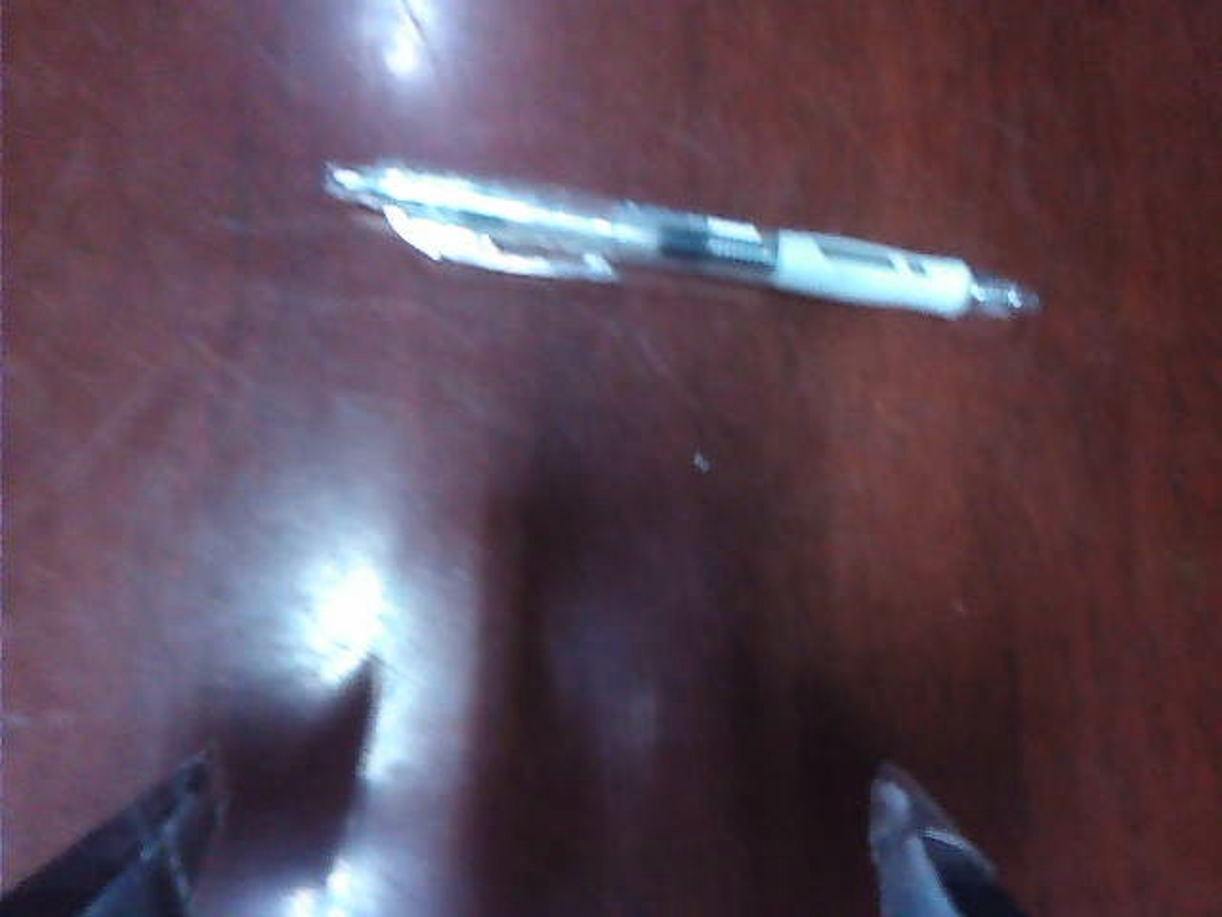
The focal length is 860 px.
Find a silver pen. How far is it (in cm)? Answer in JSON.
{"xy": [531, 230], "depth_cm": 17.0}
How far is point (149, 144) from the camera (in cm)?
16.6
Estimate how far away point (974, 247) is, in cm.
18.7
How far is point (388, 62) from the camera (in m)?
0.174
